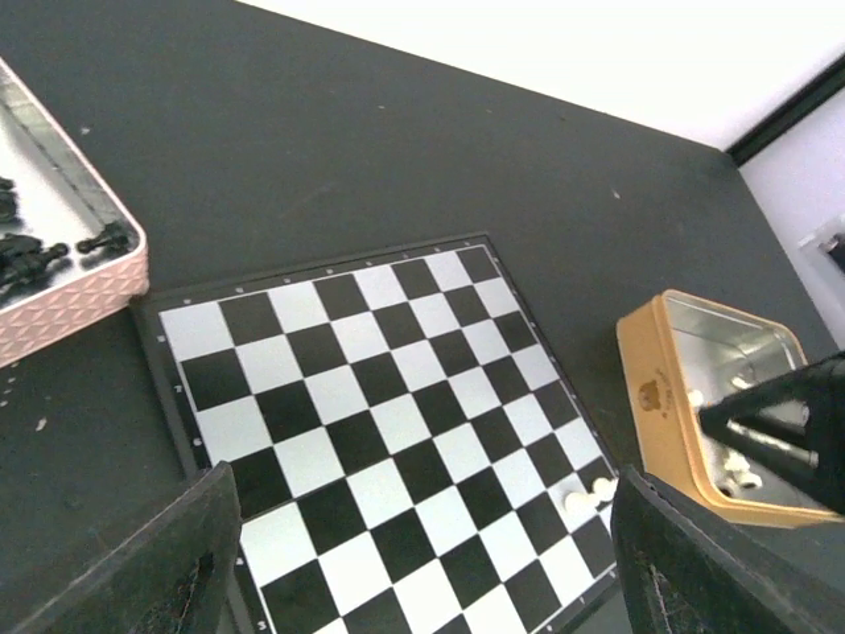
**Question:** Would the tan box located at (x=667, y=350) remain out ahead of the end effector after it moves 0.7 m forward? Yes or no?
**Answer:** No

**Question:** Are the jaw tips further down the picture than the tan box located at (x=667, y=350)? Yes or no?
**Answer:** Yes.

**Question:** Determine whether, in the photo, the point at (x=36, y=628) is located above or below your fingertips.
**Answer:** The point at (x=36, y=628) appears below the fingertips in the photo.

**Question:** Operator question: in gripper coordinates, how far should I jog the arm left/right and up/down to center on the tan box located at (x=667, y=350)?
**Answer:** It's 19.3 cm right and 13.2 cm down.

